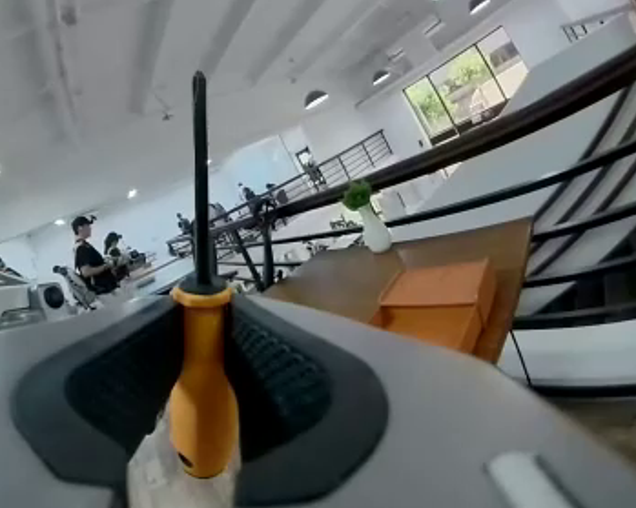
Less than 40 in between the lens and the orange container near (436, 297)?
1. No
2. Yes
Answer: 2
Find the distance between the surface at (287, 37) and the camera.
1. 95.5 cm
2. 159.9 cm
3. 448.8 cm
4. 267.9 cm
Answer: 3
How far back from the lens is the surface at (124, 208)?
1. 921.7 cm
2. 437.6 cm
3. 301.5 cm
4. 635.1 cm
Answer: 2
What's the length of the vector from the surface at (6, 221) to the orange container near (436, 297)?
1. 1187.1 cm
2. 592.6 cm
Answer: 2
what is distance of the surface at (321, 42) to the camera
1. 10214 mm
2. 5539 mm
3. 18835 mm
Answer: 2
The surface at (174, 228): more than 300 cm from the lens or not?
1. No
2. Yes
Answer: 2
